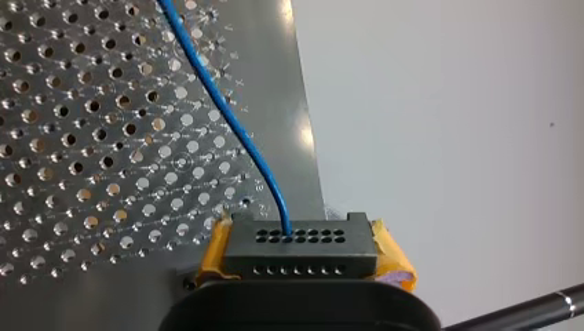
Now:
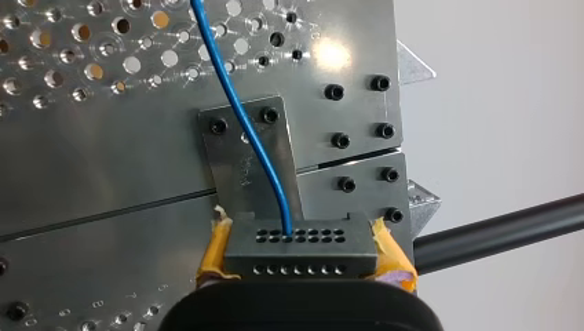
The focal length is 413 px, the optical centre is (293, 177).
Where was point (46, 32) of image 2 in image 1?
[64, 224]
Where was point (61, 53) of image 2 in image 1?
[74, 237]
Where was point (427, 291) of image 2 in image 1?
out of view
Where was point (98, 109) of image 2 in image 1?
[99, 275]
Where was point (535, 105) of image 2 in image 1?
[447, 242]
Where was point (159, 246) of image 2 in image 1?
out of view
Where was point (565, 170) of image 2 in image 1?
[481, 292]
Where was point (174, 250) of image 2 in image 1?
out of view
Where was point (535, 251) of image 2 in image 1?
out of view
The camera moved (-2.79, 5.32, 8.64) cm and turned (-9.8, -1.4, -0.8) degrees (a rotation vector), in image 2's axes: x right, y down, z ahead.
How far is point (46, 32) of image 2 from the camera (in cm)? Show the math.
In image 1: (64, 224)
Lens distortion: small
Corrected for the turn = (64, 224) rotated by (9.8, 1.4, 0.8) degrees = (78, 150)
Disparity in y = 150 - 32 = 118 px
Pixels from centre = 150 - 177 = -27 px
Depth = (focal length * move down - pixels from centre * move ahead) / disparity = (413 * 5.32 - (-27) * 8.64) / 118 = (2197.16 - (-233.28)) / 118 = 2430.44 / 118 = 20.6 cm
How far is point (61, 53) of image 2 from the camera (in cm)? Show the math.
In image 1: (74, 237)
Lens distortion: small
Corrected for the turn = (74, 237) rotated by (9.8, 1.4, 0.8) degrees = (88, 163)
Disparity in y = 163 - 53 = 110 px
Pixels from centre = 163 - 177 = -14 px
Depth = (focal length * move down - pixels from centre * move ahead) / disparity = (413 * 5.32 - (-14) * 8.64) / 110 = (2197.16 - (-120.96)) / 110 = 2318.12 / 110 = 21.1 cm
